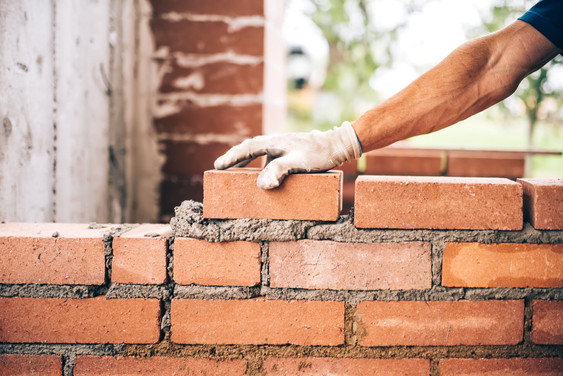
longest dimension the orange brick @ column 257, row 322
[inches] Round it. 9 inches.
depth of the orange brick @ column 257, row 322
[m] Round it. 0.60 metres.
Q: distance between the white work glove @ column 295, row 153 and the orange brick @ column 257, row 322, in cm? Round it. 24 centimetres or so.
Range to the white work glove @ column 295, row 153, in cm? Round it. About 59 centimetres.
